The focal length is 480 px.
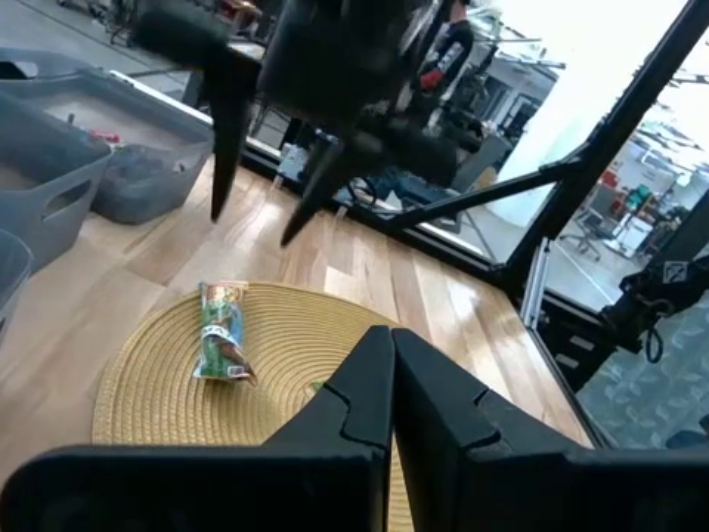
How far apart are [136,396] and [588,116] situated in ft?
13.593

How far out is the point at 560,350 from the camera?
0.845 metres

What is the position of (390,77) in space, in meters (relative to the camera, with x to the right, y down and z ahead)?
(0.017, -0.087, 0.222)

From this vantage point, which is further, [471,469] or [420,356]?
[420,356]

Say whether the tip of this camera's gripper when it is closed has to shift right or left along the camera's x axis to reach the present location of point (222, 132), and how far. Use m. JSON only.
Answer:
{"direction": "left", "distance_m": 0.085}

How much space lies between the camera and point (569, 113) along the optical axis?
3763 millimetres

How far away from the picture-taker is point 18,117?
40.7cm

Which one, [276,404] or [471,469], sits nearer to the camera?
[471,469]

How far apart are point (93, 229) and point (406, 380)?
1.346 ft

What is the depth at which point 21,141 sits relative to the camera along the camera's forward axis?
0.414 metres

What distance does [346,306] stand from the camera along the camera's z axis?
504mm

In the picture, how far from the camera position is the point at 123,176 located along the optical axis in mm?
421

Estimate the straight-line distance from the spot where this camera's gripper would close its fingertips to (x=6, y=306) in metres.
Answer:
0.190

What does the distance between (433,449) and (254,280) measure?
414 mm

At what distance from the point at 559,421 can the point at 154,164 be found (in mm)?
482

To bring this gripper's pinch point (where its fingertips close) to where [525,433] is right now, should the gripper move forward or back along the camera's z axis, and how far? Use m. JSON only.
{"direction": "back", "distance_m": 0.049}

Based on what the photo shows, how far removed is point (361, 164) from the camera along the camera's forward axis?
28.3 centimetres

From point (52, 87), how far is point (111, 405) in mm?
451

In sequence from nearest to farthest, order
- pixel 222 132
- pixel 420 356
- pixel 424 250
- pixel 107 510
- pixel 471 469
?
1. pixel 107 510
2. pixel 471 469
3. pixel 420 356
4. pixel 222 132
5. pixel 424 250

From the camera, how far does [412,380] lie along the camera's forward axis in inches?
3.13

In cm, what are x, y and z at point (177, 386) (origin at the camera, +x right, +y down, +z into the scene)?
(-11.5, 7.8, 30.8)

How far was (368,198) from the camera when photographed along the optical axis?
79.7 cm

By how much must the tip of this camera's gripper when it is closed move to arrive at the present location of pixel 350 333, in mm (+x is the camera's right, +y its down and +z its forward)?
(-14, 45, 354)

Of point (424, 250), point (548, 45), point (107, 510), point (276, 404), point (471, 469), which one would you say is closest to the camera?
point (107, 510)

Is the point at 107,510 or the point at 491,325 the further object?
the point at 491,325

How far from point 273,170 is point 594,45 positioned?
3.774m

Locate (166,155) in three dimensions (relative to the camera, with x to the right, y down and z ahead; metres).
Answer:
(-0.175, -0.102, 0.444)
